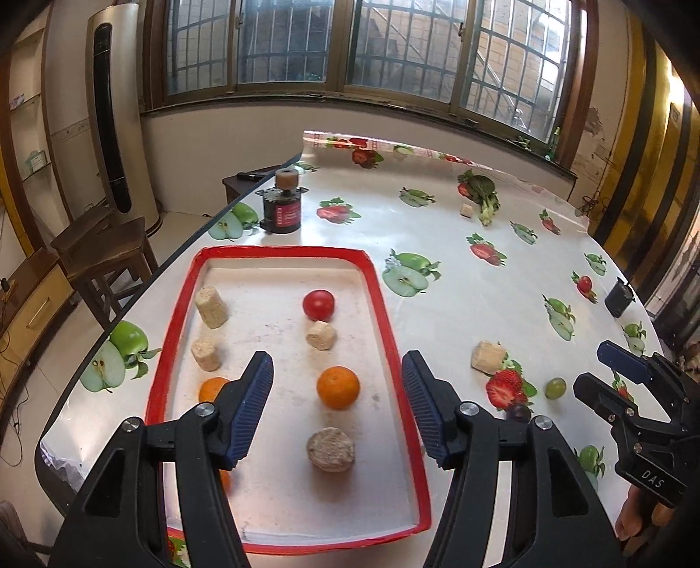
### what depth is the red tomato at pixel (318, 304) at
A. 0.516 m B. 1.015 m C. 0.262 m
C

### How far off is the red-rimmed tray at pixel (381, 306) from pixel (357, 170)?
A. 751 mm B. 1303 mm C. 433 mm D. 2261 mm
C

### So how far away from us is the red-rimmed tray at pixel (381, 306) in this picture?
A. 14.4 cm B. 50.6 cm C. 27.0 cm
C

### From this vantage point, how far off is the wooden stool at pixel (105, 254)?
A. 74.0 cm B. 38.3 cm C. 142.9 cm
A

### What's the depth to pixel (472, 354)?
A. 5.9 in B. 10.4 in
B

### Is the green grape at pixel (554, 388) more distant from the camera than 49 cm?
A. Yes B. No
B

